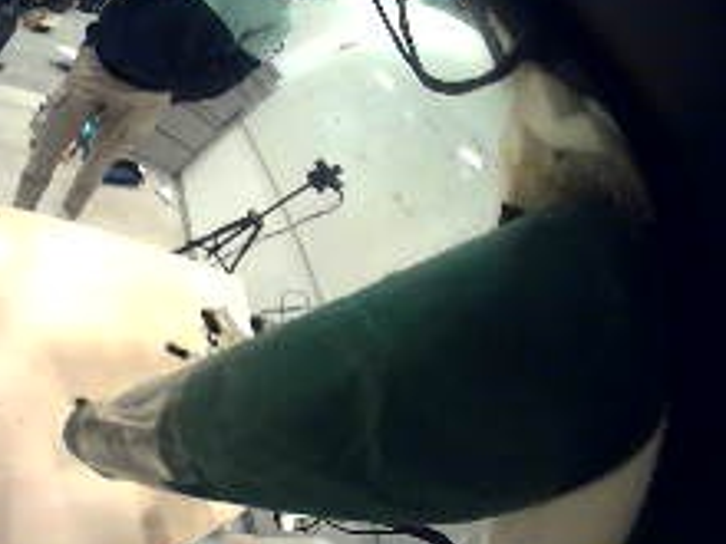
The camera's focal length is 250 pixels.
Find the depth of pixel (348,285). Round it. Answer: 1.2m
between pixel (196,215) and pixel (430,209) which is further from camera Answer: pixel (196,215)
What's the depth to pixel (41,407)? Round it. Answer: 0.1m
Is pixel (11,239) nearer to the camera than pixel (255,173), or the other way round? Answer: pixel (11,239)
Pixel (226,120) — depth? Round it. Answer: 1.9m
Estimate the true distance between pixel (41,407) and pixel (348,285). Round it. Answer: 1.2m
